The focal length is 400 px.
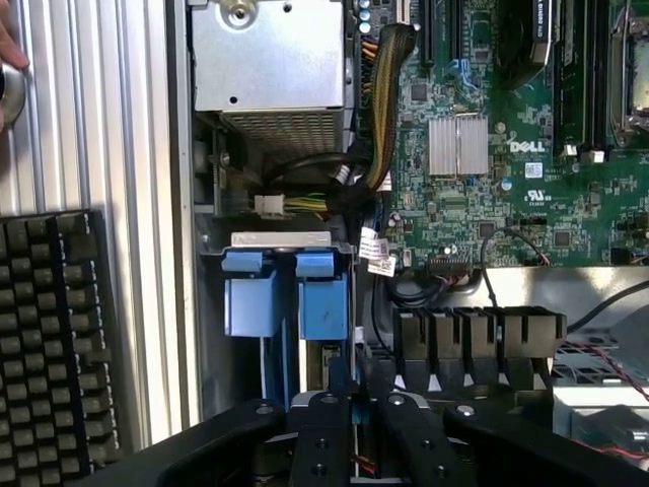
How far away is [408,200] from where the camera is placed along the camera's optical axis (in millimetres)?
312

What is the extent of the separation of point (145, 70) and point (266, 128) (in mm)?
212

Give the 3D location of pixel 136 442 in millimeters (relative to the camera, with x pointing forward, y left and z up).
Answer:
(354, 168, -174)

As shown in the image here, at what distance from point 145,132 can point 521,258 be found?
1.077ft

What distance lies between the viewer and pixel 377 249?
253mm

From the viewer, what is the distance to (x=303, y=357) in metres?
0.185

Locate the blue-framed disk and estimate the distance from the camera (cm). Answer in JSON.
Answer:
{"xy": [322, 310], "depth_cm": 17.8}

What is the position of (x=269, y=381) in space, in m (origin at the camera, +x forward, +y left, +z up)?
(0.211, 0.029, -0.071)

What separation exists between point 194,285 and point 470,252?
223 millimetres

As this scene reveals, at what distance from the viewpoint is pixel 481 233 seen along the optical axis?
31.1 cm

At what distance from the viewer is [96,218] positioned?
333 mm

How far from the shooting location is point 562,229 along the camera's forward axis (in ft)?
1.012

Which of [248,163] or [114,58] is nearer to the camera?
[248,163]

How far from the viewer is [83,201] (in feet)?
1.133

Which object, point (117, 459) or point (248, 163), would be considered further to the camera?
point (117, 459)

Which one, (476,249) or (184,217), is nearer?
(184,217)

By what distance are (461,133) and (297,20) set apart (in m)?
0.178

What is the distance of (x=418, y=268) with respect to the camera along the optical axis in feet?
1.035
